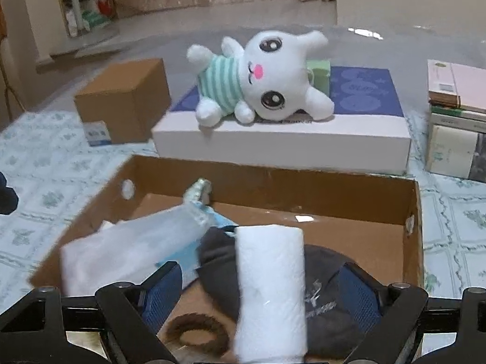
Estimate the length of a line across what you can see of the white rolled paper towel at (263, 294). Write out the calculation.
True size ≈ 5.1 cm
Endpoints: (239, 294), (304, 294)
Size in the image = 304 - 239 = 65 px
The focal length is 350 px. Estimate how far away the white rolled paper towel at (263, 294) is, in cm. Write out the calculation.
Depth = focal length * true size / size in the image = 350 * 5.1 / 65 = 27.5 cm
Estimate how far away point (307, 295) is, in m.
0.268
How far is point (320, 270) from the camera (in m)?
0.280
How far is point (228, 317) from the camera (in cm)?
29.8
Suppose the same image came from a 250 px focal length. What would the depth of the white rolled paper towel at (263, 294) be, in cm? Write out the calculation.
Depth = focal length * true size / size in the image = 250 * 5.1 / 65 = 19.6 cm
